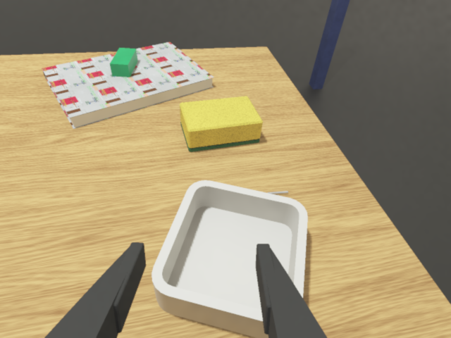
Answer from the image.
<question>In end-effector terms, how much left/right and up/down until the tool tip points at the book @ x=122, y=94 (cm)? Format: JSON Use signs: + is right and down.</question>
<answer>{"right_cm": -13.8, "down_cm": -2.3}</answer>
<question>you're the gripper. is the tray @ x=227, y=254 less than 30 centimetres from your fingertips? Format: JSON</question>
<answer>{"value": true}</answer>
<question>What is the fingertip distance to the sponge @ x=220, y=123 (cm)? Format: JSON</question>
<answer>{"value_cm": 27.1}</answer>
<question>The block @ x=124, y=63 within 30 centimetres of the fingers' ends? Format: JSON</question>
<answer>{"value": false}</answer>
<question>Give the distance from the end effector fingertips to the drill bit @ x=279, y=192. Give it in cm. Format: JSON</question>
<answer>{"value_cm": 23.4}</answer>
